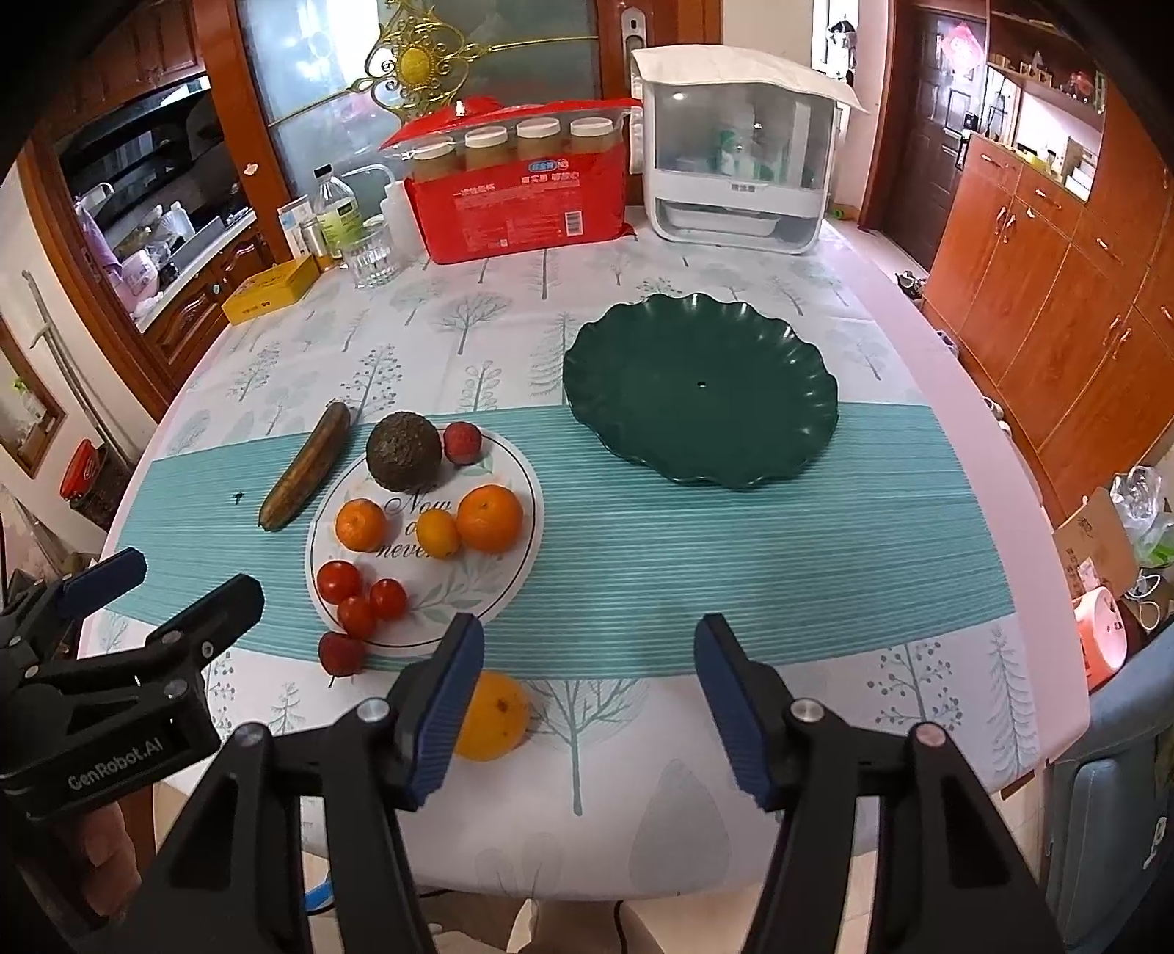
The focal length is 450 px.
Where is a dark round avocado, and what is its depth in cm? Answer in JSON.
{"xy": [405, 442], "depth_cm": 30.1}
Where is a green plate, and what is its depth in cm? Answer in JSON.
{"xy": [698, 389], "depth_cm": 37.1}
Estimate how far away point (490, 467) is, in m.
0.35
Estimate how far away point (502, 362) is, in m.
0.42
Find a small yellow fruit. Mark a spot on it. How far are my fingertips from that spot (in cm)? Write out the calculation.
Where the fingertips would meet: at (592, 628), depth ≈ 12.9 cm
Small yellow fruit: at (438, 538), depth ≈ 29.0 cm
Forward = object depth - fingertip depth = 29.0 - 12.9 = 16.1 cm
Right of the fingertips ≈ -10.2 cm
Down from the fingertips ≈ -1.4 cm
Total distance = √(forward² + right² + down²) = √(16.1² + (-10.2)² + (-1.4)²) = 19.1 cm
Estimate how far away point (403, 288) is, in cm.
53.6
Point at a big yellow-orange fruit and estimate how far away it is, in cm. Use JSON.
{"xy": [495, 723], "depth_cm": 20.8}
